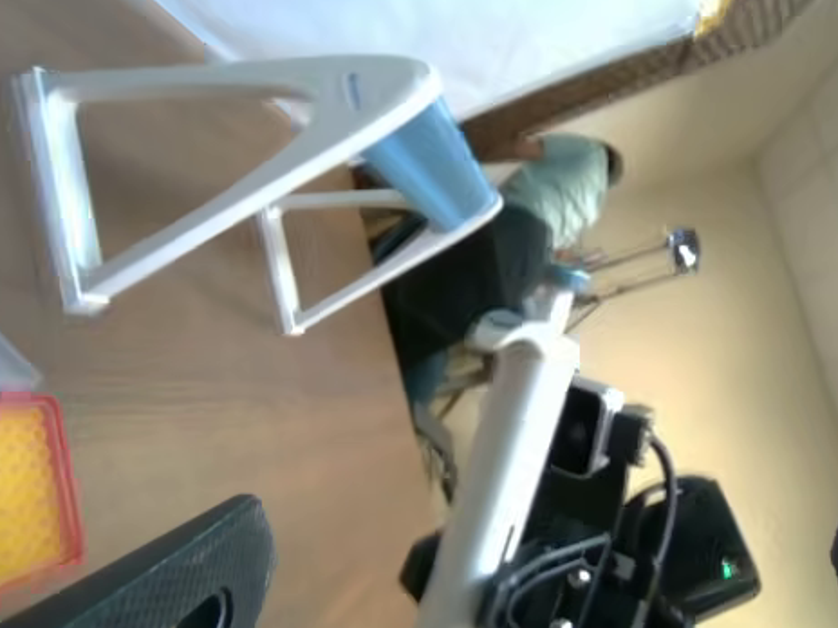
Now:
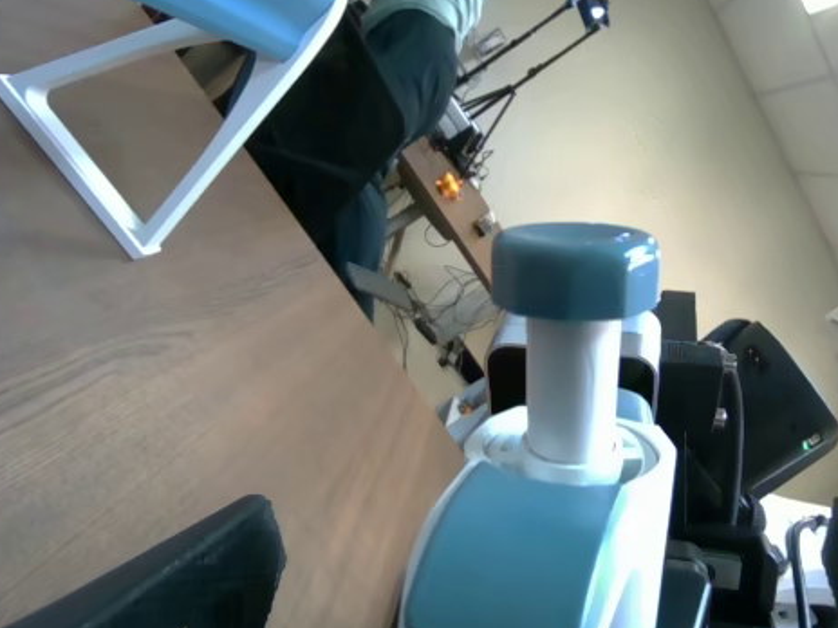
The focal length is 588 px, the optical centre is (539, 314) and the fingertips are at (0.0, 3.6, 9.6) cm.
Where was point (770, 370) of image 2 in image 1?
[708, 514]
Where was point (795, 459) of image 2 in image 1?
[717, 587]
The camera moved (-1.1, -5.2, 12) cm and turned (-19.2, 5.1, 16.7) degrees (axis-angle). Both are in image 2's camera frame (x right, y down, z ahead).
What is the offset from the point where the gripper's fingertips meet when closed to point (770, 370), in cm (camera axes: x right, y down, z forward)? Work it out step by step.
Match in image 1: (708, 514)
Lens distortion: small
Corrected for the turn = (708, 514) rotated by (19.2, -5.1, -16.7) degrees = (666, 265)
Parallax in y = 265 - 370 = -105 px
Pixels from centre = 265 - 314 = -49 px
Depth = (focal length · move down - pixels from centre · move ahead) / parallax = (588 · (-5.2) - (-49) · 12) / (-105) = (-3057.6 - (-588)) / (-105) = -2469.6 / (-105) = 23.5 cm
Right of the camera = (x - centre x) · depth / focal length = (770 - 539) · 23.5 / 588 = 9.2 cm
Down from the camera = (y - centre y) · depth / focal length = (370 - 314) · 23.5 / 588 = 2.2 cm
Offset = (right, down, depth) - fingertips = (9.2, 2.2, 23.5) - (0.0, 3.6, 9.6) = (9.2, -1.4, 13.9) cm
If I closed now, would that point be between the fingertips? no
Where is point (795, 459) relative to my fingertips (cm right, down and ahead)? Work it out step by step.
Match in image 1: (717, 587)
Lens distortion: small
Corrected for the turn = (717, 587) rotated by (19.2, -5.1, -16.7) degrees = (687, 324)
Parallax in y = 324 - 459 = -135 px
Pixels from centre = 324 - 314 = 10 px
Depth = (focal length · move down - pixels from centre · move ahead) / parallax = (588 · (-5.2) - 10 · 12) / (-135) = (-3057.6 - 120) / (-135) = -3177.6 / (-135) = 23.5 cm
Right of the camera = (x - centre x) · depth / focal length = (795 - 539) · 23.5 / 588 = 10.2 cm
Down from the camera = (y - centre y) · depth / focal length = (459 - 314) · 23.5 / 588 = 5.8 cm
Offset = (right, down, depth) - fingertips = (10.2, 5.8, 23.5) - (0.0, 3.6, 9.6) = (10.2, 2.2, 13.9) cm
If I closed now, would that point be between the fingertips? no
